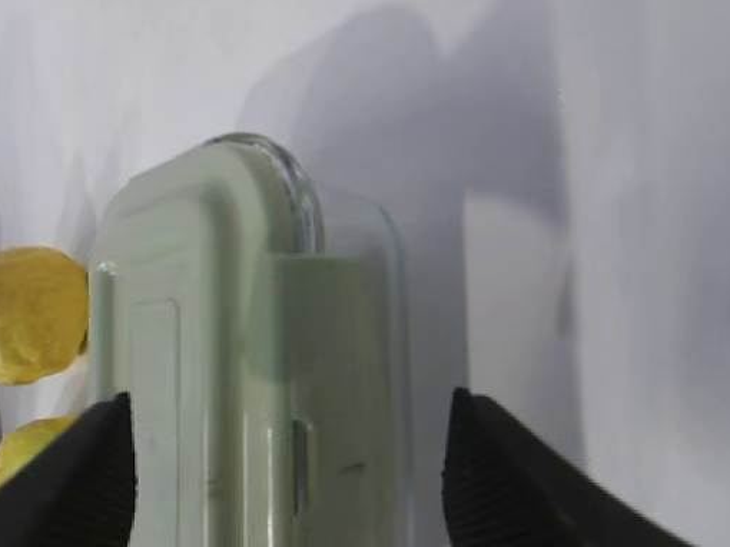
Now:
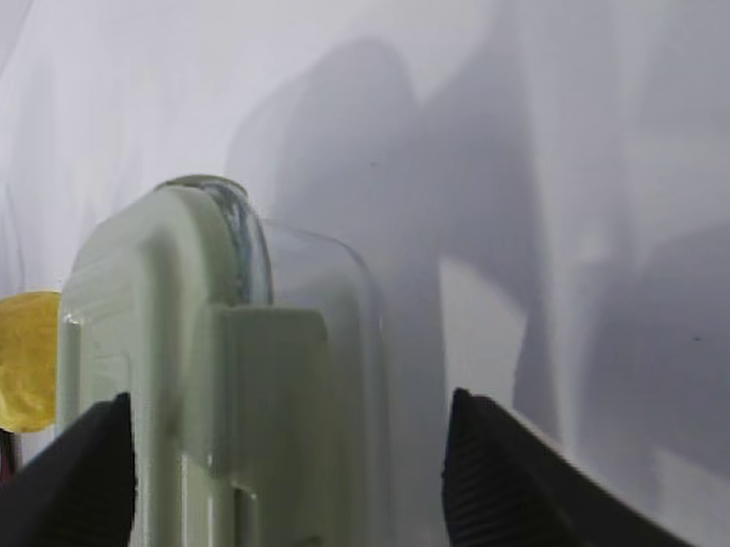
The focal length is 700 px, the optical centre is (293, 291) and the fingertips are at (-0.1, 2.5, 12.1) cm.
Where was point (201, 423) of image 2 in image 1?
[262, 362]
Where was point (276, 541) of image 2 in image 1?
[328, 467]
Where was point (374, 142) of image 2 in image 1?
[397, 102]
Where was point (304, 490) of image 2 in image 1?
[351, 421]
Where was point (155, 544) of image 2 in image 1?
[215, 471]
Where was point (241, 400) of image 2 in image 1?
[299, 340]
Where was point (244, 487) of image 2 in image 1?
[301, 418]
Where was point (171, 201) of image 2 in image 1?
[224, 156]
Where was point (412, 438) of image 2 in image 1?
[433, 378]
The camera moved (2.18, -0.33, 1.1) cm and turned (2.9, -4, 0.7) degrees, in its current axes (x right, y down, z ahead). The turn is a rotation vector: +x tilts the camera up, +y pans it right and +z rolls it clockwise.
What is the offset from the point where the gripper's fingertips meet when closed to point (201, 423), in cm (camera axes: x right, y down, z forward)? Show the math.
Same point in image 1: (262, 362)
Lens distortion: small
Corrected for the turn = (262, 362) rotated by (-2.9, 4, -0.7) degrees = (312, 398)
Disparity in x = 312 - 201 = 111 px
Pixels from centre = 312 - 293 = 19 px
Depth = (focal length * move right - pixels from centre * move ahead) / disparity = (700 * 2.18 - 19 * 1.1) / 111 = (1526 - 20.9) / 111 = 1505.1 / 111 = 13.6 cm
Right of the camera = (x - centre x) * depth / focal length = (201 - 293) * 13.6 / 700 = -1.8 cm
Down from the camera = (y - centre y) * depth / focal length = (423 - 291) * 13.6 / 700 = 2.6 cm
From the fingertips = (right, down, depth) - fingertips = (-1.8, 2.6, 13.6) - (-0.1, 2.5, 12.1) = (-1.7, 0.1, 1.5) cm
Would closing now pinch that exact spot? maybe
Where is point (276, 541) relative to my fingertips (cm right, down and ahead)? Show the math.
Same point in image 1: (328, 467)
Lens distortion: small
Corrected for the turn = (328, 467) rotated by (-2.9, 4, -0.7) degrees = (381, 506)
Disparity in x = 381 - 276 = 105 px
Pixels from centre = 381 - 293 = 88 px
Depth = (focal length * move right - pixels from centre * move ahead) / disparity = (700 * 2.18 - 88 * 1.1) / 105 = (1526 - 96.8) / 105 = 1429.2 / 105 = 13.6 cm
Right of the camera = (x - centre x) * depth / focal length = (276 - 293) * 13.6 / 700 = -0.3 cm
Down from the camera = (y - centre y) * depth / focal length = (541 - 291) * 13.6 / 700 = 4.9 cm
From the fingertips = (right, down, depth) - fingertips = (-0.3, 4.9, 13.6) - (-0.1, 2.5, 12.1) = (-0.2, 2.4, 1.5) cm
Would closing now pinch that exact spot? no
